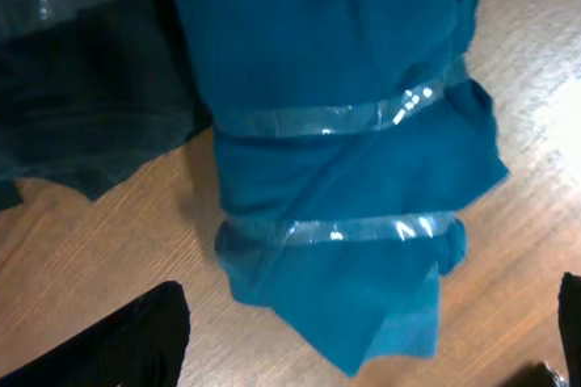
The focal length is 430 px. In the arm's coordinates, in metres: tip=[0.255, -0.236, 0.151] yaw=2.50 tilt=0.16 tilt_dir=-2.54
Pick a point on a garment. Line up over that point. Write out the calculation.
Garment: pixel (328, 4)
Where the gripper would land: (345, 169)
Offset right in the picture ≈ -0.007 m
Offset up in the picture ≈ 0.067 m
Picture right, in the arm's axes = (cos(yaw), sin(yaw)) = (cos(2.50), sin(2.50)) = (-0.801, 0.598)
Picture up, in the arm's axes = (-sin(yaw), cos(yaw)) = (-0.598, -0.801)
Move = offset right × picture right + offset up × picture up = -0.007 × (-0.801, 0.598) + 0.067 × (-0.598, -0.801) = (-0.034, -0.058) m
Goal = tip + move = (0.255, -0.236) + (-0.034, -0.058) = (0.221, -0.294) m
Length of the move = √((-0.034)² + (-0.058)²) = 0.067 m
Lined up already (within 0.02 m)? 0.067 ≥ 0.02, so no
